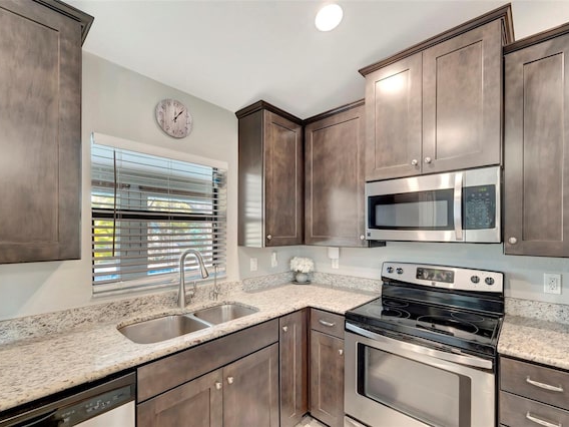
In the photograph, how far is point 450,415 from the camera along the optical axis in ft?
4.61

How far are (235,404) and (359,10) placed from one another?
2.39m

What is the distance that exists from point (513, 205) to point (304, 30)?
159 cm

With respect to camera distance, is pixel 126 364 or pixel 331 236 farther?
pixel 331 236

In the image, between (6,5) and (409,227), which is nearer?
(6,5)

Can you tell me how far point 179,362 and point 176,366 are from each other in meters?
0.02

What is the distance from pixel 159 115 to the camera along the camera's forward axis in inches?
75.1

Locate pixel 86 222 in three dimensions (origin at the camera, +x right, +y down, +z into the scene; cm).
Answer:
(-115, 5, 162)

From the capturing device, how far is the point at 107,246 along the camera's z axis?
66.2 inches

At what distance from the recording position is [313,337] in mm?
1995

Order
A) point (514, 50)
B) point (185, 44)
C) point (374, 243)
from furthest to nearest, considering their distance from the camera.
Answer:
point (374, 243)
point (185, 44)
point (514, 50)

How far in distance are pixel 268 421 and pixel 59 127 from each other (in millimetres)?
1992

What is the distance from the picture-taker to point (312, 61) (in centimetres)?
199

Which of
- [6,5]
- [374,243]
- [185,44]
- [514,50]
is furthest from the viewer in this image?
[374,243]

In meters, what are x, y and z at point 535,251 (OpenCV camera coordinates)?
(1.27, 0.19, 1.36)

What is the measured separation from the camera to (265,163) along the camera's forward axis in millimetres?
2223

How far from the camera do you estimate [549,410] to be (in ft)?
3.73

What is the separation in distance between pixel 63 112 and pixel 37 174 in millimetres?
301

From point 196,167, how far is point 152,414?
1.53 meters

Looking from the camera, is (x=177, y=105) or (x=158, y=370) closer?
(x=158, y=370)

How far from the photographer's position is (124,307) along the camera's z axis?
67.7 inches

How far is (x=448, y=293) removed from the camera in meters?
1.88

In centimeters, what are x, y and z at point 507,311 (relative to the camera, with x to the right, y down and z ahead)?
(142, 62, 172)
